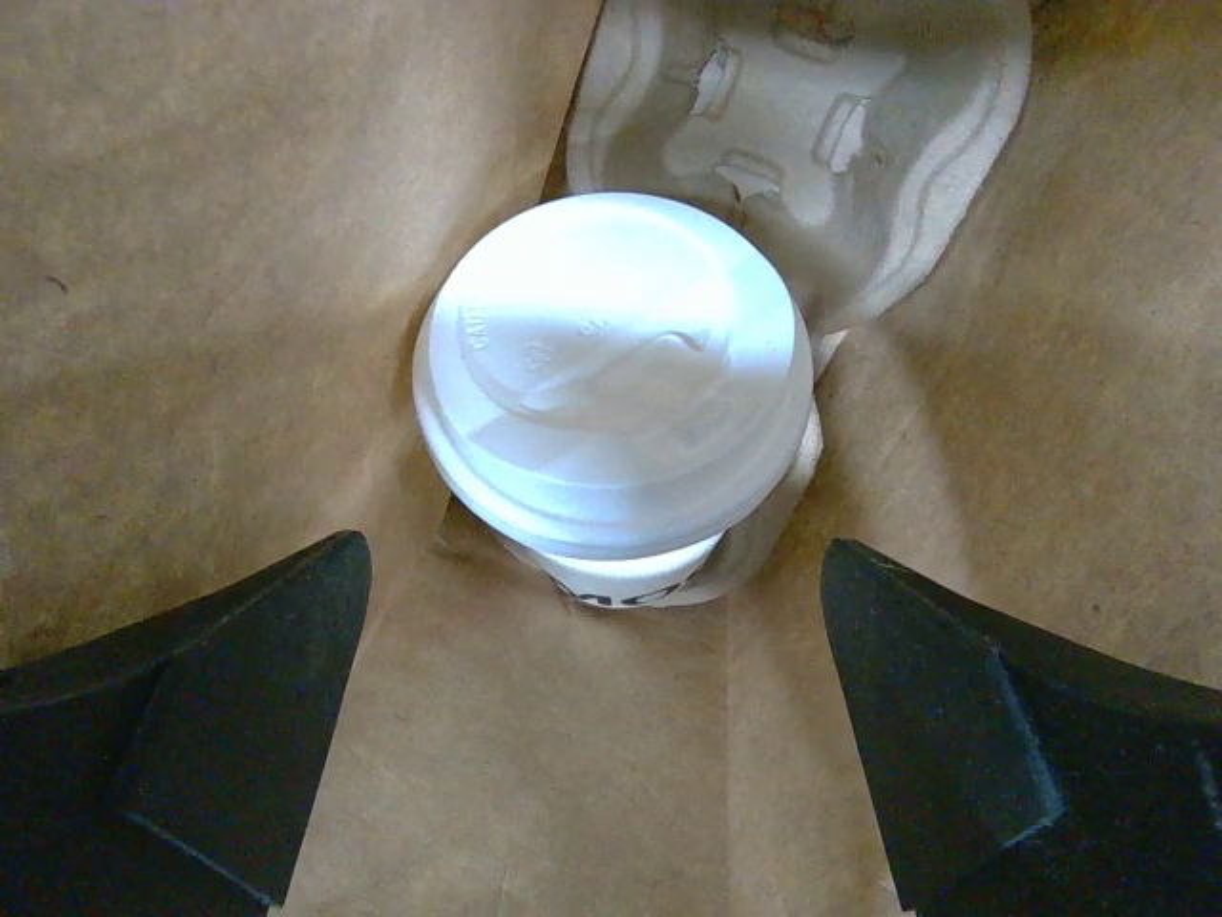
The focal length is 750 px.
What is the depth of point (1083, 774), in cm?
6.9
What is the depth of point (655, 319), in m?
0.15
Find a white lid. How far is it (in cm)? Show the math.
Position in the image: (613, 371)
Opposite edges: (554, 201), (670, 549)
Size in pixels = sqrt((670 - 554)^2 + (549 - 201)^2) = 367 px
Actual size ≈ 7.9 cm
Depth = focal length * actual size / size in pixels = 750 * 7.9 / 367 = 16.1 cm
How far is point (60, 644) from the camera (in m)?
0.10
